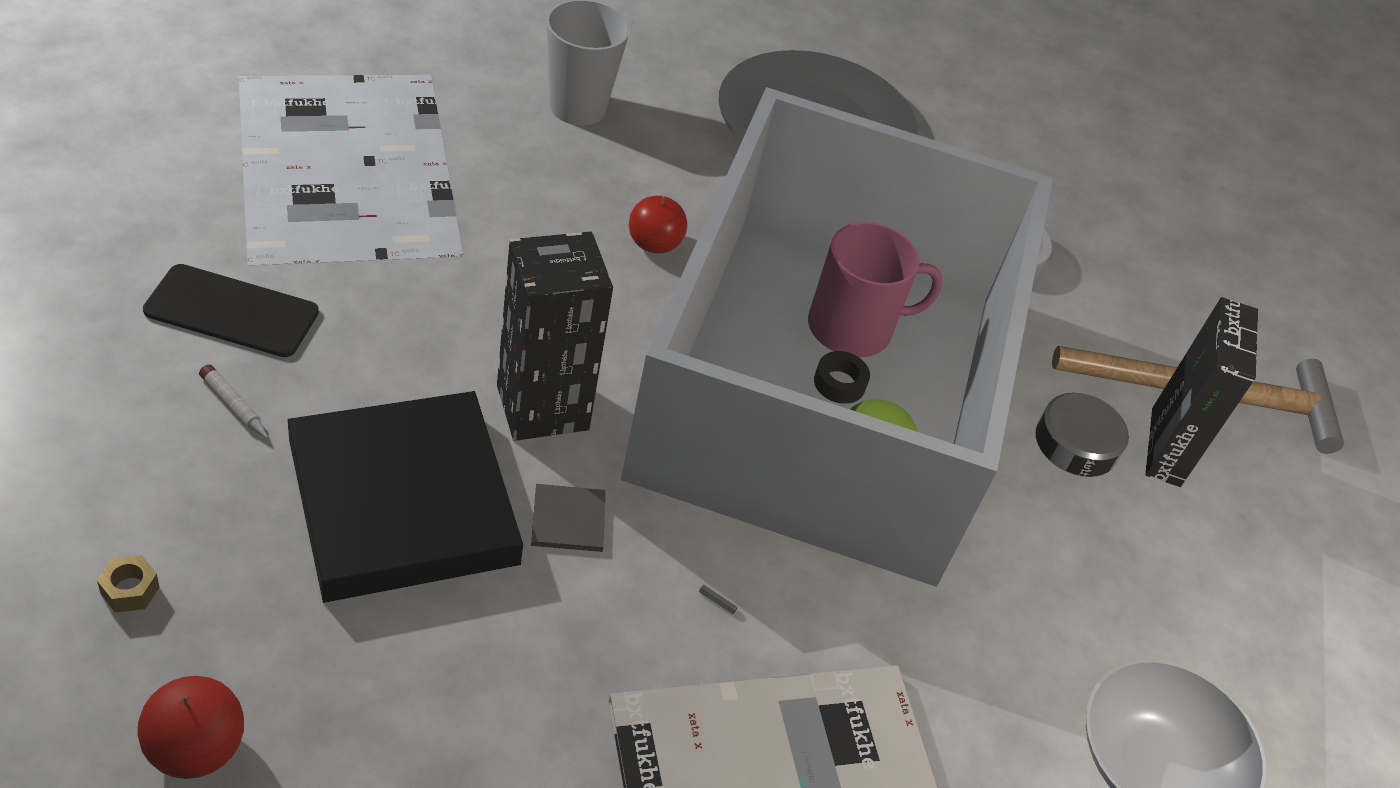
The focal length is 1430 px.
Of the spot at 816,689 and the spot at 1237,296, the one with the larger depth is the spot at 1237,296.
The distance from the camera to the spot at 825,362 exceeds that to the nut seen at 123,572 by 26 centimeters.
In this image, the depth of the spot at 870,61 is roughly 180 centimeters.
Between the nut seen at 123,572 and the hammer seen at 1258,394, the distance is 110 centimeters.
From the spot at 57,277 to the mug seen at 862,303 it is 76 centimeters.
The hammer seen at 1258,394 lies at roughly 148 centimeters from the camera.
